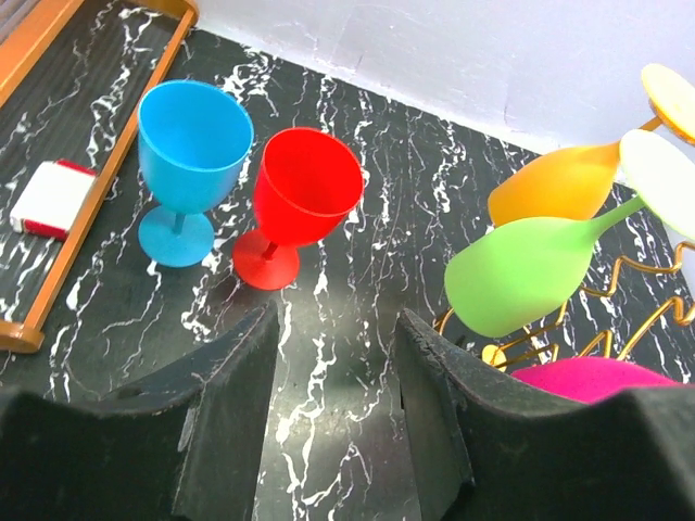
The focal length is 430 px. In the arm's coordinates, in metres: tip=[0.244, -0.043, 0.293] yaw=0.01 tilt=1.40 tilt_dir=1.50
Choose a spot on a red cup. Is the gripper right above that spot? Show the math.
Red cup: at (310, 185)
Where the gripper would land: (213, 426)
Error right in the picture ≈ 0.041 m
Error up in the picture ≈ 0.196 m
Picture right, in the arm's axes = (cos(yaw), sin(yaw)) = (cos(0.01), sin(0.01)) = (1.000, 0.010)
Picture up, in the arm's axes = (-sin(yaw), cos(yaw)) = (-0.010, 1.000)
Move = error right × picture right + error up × picture up = 0.041 × (1.000, 0.010) + 0.196 × (-0.010, 1.000) = (0.039, 0.196) m
Target = tip + move = (0.244, -0.043) + (0.039, 0.196) = (0.283, 0.153) m
Length of the move = √(0.039² + 0.196²) = 0.200 m
Lined up (within 0.02 m)? 0.200 ≥ 0.02, so no
